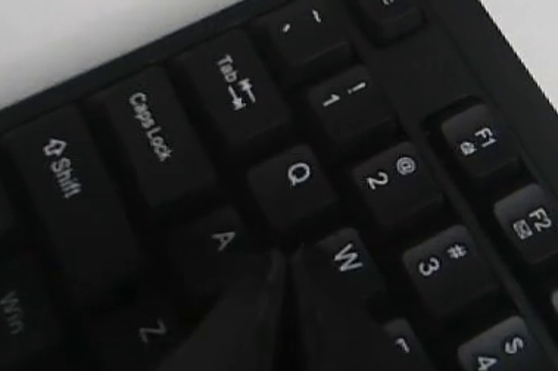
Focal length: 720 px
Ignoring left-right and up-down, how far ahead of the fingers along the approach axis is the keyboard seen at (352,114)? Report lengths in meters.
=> 0.038 meters
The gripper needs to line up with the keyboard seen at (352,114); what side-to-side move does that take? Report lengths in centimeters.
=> right 1.4 centimeters
